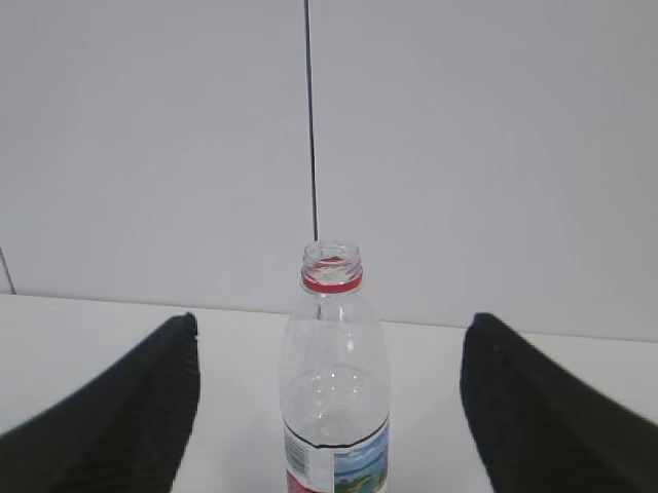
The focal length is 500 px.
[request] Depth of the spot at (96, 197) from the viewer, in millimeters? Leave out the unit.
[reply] 578
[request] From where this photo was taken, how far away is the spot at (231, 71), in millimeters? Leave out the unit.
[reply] 487
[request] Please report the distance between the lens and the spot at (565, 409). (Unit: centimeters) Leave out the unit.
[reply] 7.8
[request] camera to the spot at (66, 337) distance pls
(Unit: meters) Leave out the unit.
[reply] 0.570
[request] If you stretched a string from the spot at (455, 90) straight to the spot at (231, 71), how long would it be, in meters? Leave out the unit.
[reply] 0.212
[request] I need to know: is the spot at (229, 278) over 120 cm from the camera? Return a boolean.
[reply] false
